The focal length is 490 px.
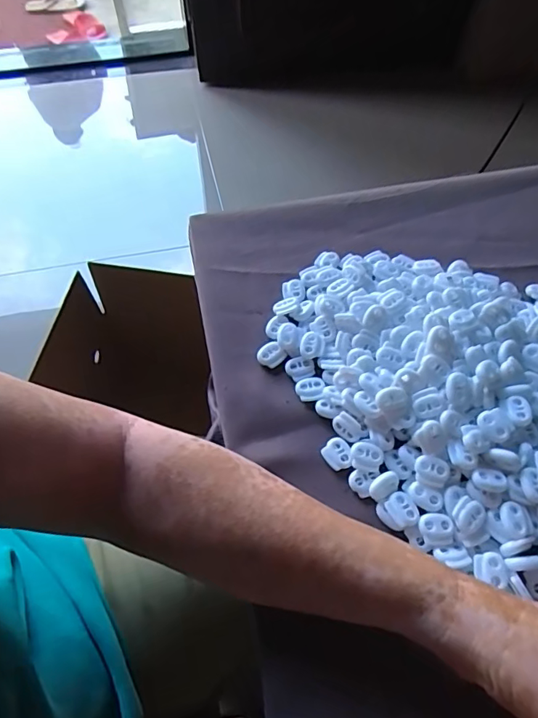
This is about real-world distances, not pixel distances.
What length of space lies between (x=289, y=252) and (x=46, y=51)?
1955 millimetres

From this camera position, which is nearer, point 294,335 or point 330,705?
point 330,705

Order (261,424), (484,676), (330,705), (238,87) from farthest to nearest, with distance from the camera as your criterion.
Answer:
(238,87), (261,424), (330,705), (484,676)

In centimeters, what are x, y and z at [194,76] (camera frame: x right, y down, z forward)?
(-25.9, -98.1, 168.2)

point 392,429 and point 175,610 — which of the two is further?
point 175,610

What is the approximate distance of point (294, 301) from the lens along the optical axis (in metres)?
0.398

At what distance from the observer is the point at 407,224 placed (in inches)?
17.72

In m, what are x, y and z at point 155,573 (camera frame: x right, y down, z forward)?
(-0.090, 0.171, 0.388)

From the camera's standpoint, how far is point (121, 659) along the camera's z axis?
35.8 centimetres

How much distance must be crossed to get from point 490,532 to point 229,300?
257mm

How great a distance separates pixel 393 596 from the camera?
0.805ft

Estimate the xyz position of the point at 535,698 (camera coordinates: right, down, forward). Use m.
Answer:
(0.117, 0.149, 0.214)

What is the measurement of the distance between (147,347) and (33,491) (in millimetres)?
648

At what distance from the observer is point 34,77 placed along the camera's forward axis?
1.613 meters

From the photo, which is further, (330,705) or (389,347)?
(389,347)

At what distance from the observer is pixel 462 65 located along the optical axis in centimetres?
156.5

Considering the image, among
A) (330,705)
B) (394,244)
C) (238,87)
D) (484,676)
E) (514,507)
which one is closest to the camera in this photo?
(484,676)

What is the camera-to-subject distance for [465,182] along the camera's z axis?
1.568ft

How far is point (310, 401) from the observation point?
358mm

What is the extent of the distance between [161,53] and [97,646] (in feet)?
5.959

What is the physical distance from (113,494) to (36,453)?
1.95 inches

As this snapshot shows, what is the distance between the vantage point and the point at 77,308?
822 mm

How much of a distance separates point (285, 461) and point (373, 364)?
9.5cm
